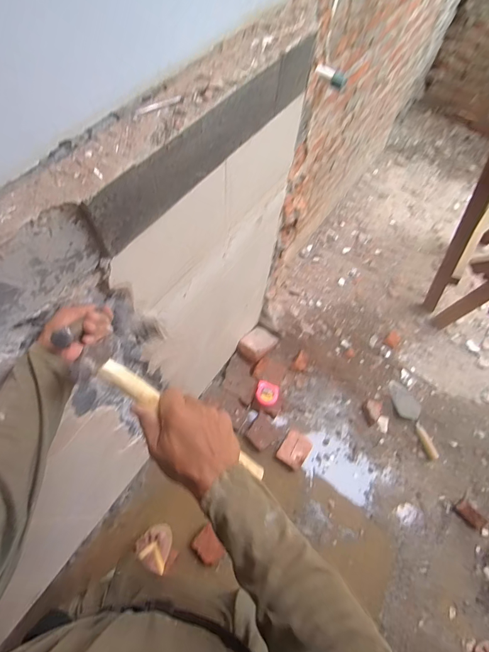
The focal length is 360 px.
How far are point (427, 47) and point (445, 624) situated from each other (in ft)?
7.68

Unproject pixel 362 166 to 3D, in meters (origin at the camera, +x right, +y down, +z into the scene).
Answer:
(0.639, -0.864, 1.940)

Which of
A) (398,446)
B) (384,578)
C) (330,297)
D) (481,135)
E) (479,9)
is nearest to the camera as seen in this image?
(384,578)

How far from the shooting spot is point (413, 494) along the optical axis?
1.31m

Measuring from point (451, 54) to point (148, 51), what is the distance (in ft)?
7.14

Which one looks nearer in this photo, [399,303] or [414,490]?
[414,490]

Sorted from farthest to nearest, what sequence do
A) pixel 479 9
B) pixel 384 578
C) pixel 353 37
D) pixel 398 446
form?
pixel 479 9, pixel 398 446, pixel 384 578, pixel 353 37

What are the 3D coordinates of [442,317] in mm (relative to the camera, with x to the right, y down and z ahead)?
(843, -36, 1526)

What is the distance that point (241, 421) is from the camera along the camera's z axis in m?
1.36

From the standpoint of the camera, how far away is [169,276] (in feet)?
2.15

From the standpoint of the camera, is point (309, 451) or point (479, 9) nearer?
point (309, 451)

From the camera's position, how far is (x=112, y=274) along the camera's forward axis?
507 mm

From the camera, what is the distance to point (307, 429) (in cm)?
137.4

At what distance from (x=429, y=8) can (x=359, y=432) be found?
169.9cm

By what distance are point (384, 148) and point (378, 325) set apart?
1.16m

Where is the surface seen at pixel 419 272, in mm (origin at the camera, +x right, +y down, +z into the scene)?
(832, -255, 1699)

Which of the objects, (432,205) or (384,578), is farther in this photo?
(432,205)

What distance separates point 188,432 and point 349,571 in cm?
116.3

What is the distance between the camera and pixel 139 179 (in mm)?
447

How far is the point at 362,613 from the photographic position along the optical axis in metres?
0.32

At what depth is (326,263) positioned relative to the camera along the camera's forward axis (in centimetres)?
168.7

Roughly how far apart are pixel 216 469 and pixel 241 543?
0.07 metres

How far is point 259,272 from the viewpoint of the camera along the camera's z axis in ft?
3.71
